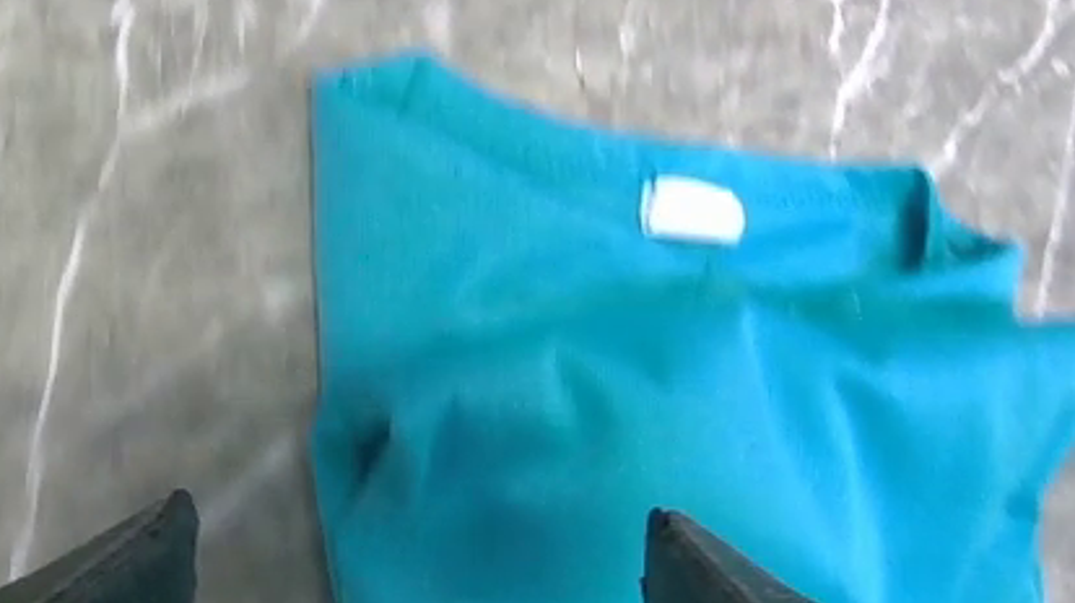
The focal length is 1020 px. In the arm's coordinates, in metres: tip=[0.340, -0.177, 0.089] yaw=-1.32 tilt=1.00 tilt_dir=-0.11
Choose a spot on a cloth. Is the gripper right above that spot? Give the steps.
Cloth: pixel (829, 385)
Spot straight below the gripper: (259, 497)
Gap right in the image ≈ 0.119 m
Gap up in the image ≈ 0.026 m
Image right, in the arm's axes = (cos(yaw), sin(yaw)) = (cos(-1.32), sin(-1.32)) = (0.248, -0.969)
Image up, in the arm's axes = (-sin(yaw), cos(yaw)) = (0.969, 0.248)
Move = gap right * image right + gap up * image up = 0.119 * (0.248, -0.969) + 0.026 * (0.969, 0.248) = (0.055, -0.109) m
Target = tip + move = (0.340, -0.177) + (0.055, -0.109) = (0.395, -0.286) m
Distance to move = sqrt(0.055^2 + (-0.109)^2) = 0.122 m
Lined up (within 0.02 m)? 0.122 >= 0.02, so no
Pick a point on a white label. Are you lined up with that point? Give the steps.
White label: pixel (697, 211)
Spot straight below the gripper: (259, 497)
Gap right in the image ≈ 0.108 m
Gap up in the image ≈ 0.071 m
Image right, in the arm's axes = (cos(yaw), sin(yaw)) = (cos(-1.32), sin(-1.32)) = (0.248, -0.969)
Image up, in the arm's axes = (-sin(yaw), cos(yaw)) = (0.969, 0.248)
Move = gap right * image right + gap up * image up = 0.108 * (0.248, -0.969) + 0.071 * (0.969, 0.248) = (0.096, -0.087) m
Target = tip + move = (0.340, -0.177) + (0.096, -0.087) = (0.436, -0.264) m
Distance to move = sqrt(0.096^2 + (-0.087)^2) = 0.130 m
Lined up (within 0.02 m)? 0.130 >= 0.02, so no
